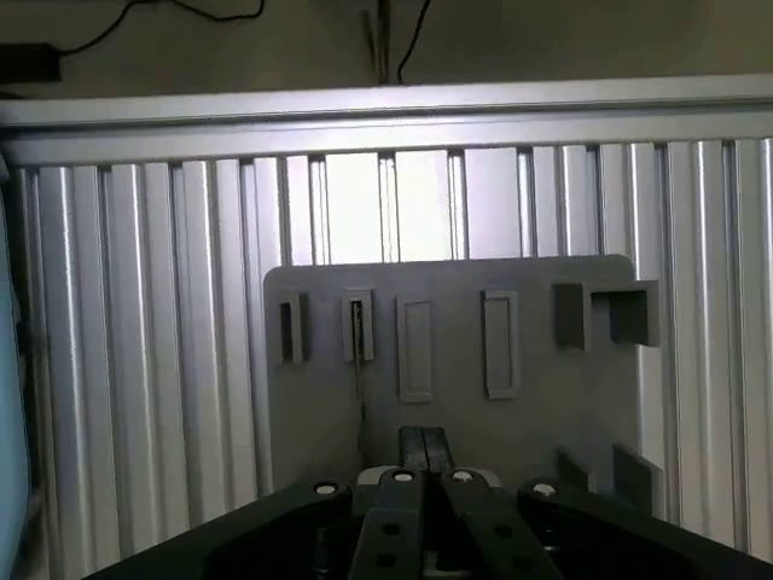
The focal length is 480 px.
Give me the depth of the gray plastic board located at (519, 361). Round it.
10 in.
